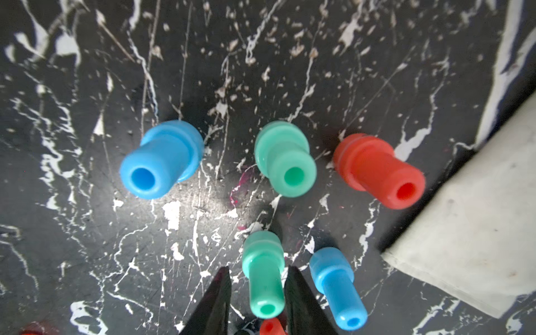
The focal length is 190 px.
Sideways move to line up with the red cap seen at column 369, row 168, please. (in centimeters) Just about 4.8 cm to the right.
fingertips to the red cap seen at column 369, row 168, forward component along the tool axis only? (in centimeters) Looks like 1.2 cm.
